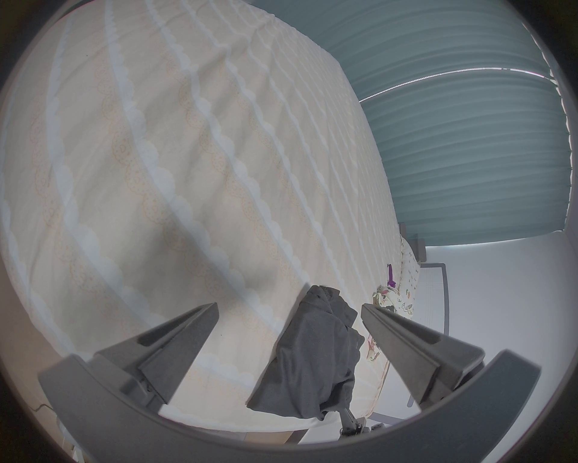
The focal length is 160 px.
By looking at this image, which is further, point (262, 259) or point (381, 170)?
point (381, 170)

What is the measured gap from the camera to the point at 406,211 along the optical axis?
142.1 cm

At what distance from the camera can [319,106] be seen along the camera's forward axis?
1.023 ft

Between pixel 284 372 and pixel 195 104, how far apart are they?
0.320 m

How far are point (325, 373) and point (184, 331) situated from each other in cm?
25.5

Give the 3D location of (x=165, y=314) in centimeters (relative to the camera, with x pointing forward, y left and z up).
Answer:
(9.3, 9.6, -6.5)

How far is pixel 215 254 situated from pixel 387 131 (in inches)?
62.49

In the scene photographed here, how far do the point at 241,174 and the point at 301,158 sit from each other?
0.123 metres

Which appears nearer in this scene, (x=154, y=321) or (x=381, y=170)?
(x=154, y=321)

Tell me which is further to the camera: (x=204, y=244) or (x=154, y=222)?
(x=204, y=244)

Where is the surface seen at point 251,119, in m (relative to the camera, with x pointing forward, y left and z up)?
(0.169, 0.046, 0.142)

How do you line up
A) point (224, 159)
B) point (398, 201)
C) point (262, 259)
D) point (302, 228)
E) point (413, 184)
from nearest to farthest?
point (224, 159)
point (262, 259)
point (302, 228)
point (413, 184)
point (398, 201)

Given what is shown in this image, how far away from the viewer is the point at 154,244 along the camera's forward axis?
9.5cm

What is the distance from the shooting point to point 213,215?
0.134m

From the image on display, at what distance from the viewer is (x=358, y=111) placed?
694 mm

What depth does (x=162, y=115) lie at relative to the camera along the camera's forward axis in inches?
3.77

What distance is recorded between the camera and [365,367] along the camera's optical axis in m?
0.452

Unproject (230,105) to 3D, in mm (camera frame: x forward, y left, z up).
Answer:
(147, 68, 150)

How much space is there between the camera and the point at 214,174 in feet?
0.447

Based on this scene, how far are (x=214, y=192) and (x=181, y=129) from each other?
0.231 feet

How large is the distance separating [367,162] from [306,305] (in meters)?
0.631

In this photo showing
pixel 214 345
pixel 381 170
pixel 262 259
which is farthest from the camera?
pixel 381 170

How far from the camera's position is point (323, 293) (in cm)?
21.1
